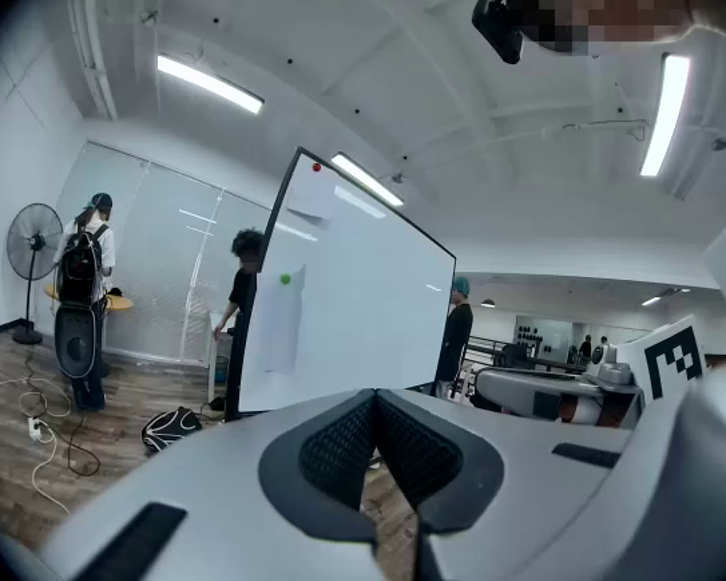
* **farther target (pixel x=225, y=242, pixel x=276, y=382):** Pixel x=225, y=242.
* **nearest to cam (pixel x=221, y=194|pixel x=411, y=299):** Pixel x=411, y=299.
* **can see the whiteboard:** Yes.
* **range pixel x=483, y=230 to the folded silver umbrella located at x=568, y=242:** No folded silver umbrella in this image.
